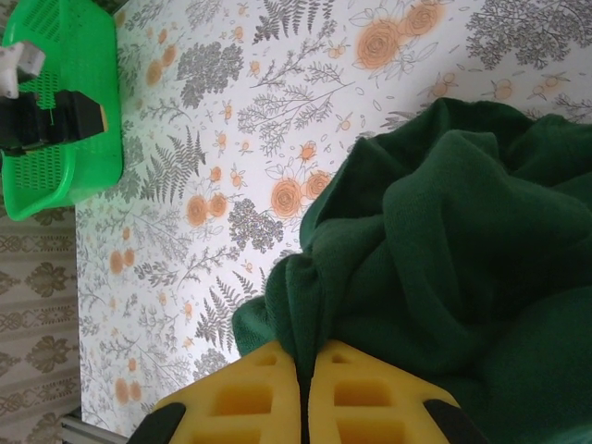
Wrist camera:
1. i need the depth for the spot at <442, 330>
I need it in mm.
That's 108 millimetres.
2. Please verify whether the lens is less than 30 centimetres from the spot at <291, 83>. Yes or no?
no
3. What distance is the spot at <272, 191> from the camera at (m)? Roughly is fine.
About 0.40 metres from the camera.
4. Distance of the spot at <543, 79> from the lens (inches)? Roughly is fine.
The camera is 10 inches from the spot at <543, 79>.
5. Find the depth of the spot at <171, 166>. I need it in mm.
509 millimetres from the camera.
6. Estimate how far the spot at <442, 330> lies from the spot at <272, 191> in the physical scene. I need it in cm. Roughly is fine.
About 31 centimetres.
